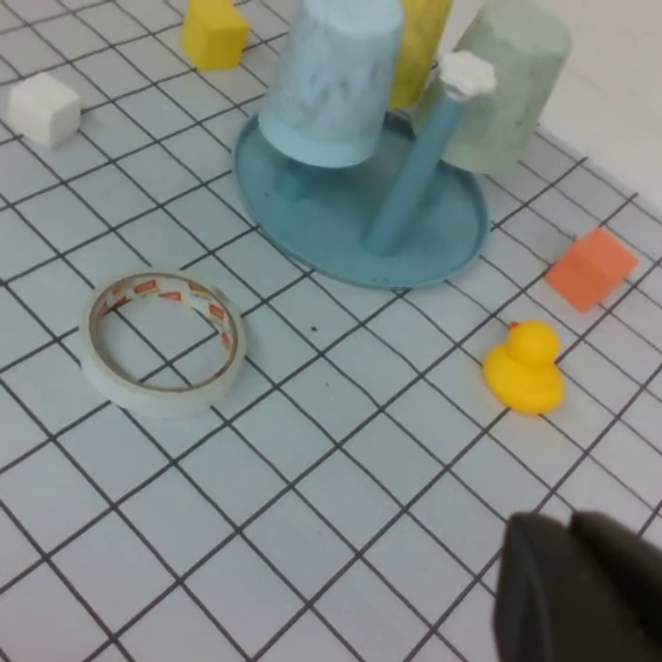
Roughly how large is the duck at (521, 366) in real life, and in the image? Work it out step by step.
Real span ≈ 5.5 cm
Endpoints: (517, 323), (527, 414)
Span in the image = sqrt((527 - 517)^2 + (414 - 323)^2) = 92 px
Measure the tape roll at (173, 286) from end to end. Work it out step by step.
Real span ≈ 9.2 cm
Endpoints: (83, 344), (246, 344)
Span in the image = 246 - 83 = 163 px
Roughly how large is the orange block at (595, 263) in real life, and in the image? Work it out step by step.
Real span ≈ 5.1 cm
Endpoints: (563, 296), (617, 241)
Span in the image = sqrt((617 - 563)^2 + (296 - 241)^2) = 77 px
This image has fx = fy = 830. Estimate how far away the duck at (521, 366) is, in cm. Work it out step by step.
Depth = focal length * real span / span in the image = 830 * 5.5 / 92 = 49.6 cm
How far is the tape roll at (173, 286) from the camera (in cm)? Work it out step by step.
Depth = focal length * real span / span in the image = 830 * 9.2 / 163 = 46.8 cm
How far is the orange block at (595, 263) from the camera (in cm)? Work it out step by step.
Depth = focal length * real span / span in the image = 830 * 5.1 / 77 = 55.0 cm
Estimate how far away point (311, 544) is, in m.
0.425
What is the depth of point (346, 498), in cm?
44.7
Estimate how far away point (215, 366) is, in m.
0.473
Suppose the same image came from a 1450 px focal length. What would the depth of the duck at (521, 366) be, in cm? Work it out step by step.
Depth = focal length * real span / span in the image = 1450 * 5.5 / 92 = 86.7 cm
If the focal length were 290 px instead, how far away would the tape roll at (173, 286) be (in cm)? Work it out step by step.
Depth = focal length * real span / span in the image = 290 * 9.2 / 163 = 16.4 cm
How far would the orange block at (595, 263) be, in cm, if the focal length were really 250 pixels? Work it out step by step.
Depth = focal length * real span / span in the image = 250 * 5.1 / 77 = 16.6 cm
